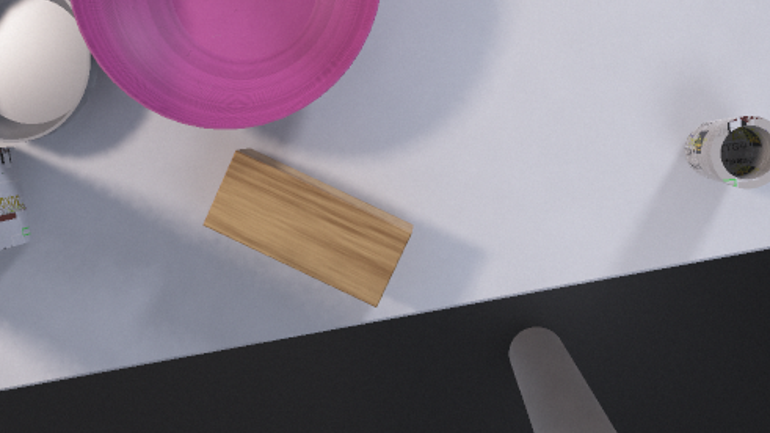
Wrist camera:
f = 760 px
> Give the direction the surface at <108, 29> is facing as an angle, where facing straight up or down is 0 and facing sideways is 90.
54°
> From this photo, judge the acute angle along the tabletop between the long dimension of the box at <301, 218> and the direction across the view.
25°
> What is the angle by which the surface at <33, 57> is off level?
0°
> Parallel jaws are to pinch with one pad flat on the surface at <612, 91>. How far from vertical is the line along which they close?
0°
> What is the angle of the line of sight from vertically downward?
8°
